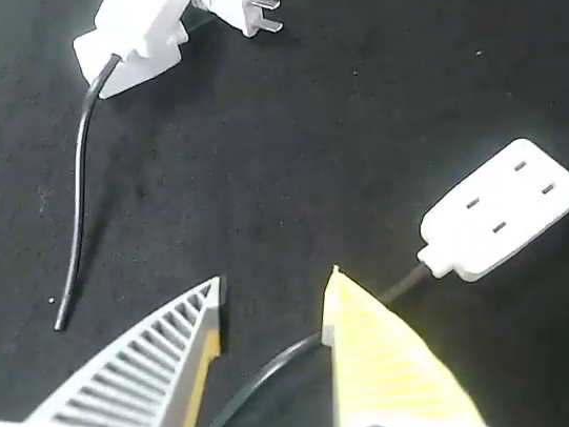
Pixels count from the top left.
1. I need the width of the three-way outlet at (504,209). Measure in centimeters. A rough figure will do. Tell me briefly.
Width-wise, the three-way outlet at (504,209) comes in at 3 cm.
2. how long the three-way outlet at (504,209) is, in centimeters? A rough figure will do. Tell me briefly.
The longest measurement of the three-way outlet at (504,209) is around 5 cm.
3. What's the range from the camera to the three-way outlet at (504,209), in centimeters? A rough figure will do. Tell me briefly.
The three-way outlet at (504,209) lies at roughly 15 cm from the camera.
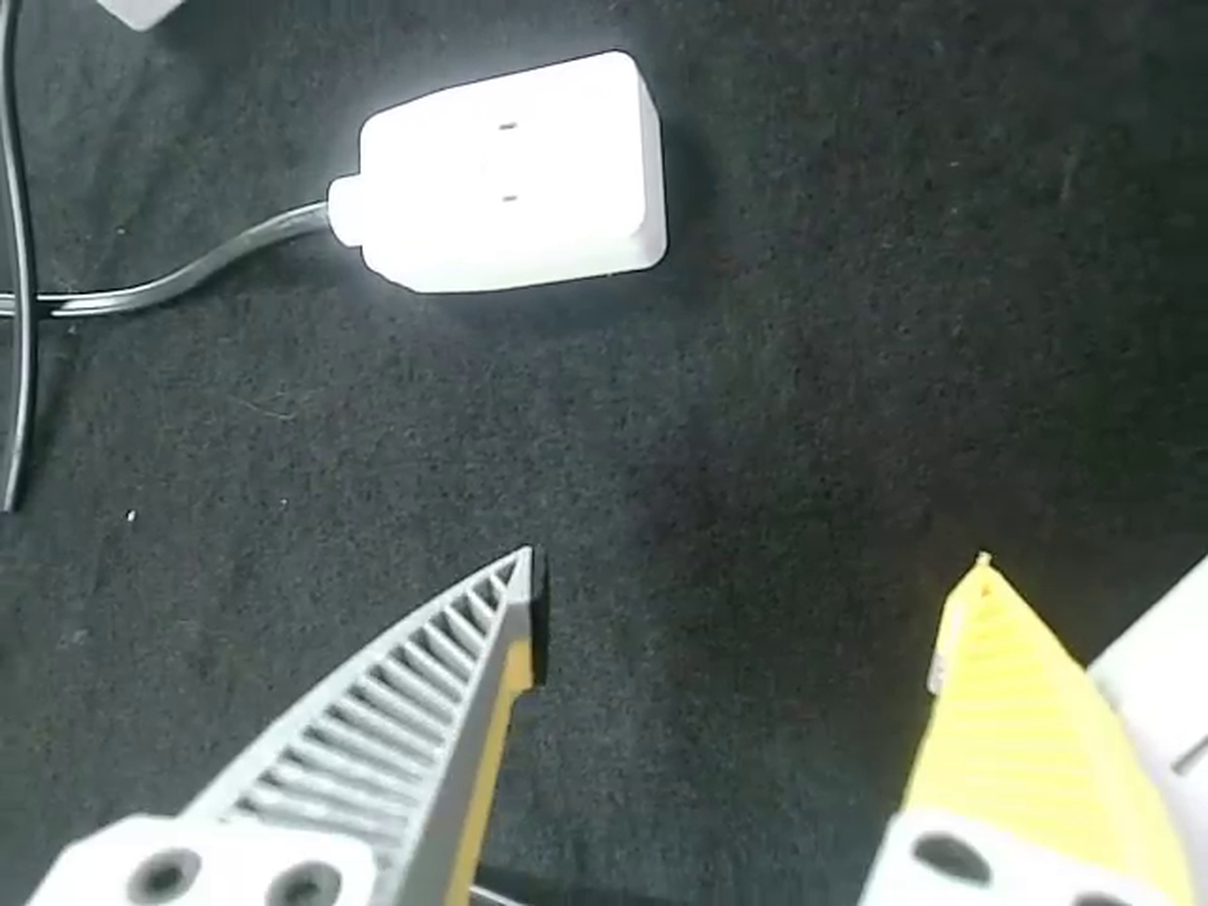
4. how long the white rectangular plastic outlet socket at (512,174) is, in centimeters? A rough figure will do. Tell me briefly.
The longest measurement of the white rectangular plastic outlet socket at (512,174) is around 5 cm.
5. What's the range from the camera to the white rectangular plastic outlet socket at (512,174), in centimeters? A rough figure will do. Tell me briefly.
The white rectangular plastic outlet socket at (512,174) lies at roughly 12 cm from the camera.
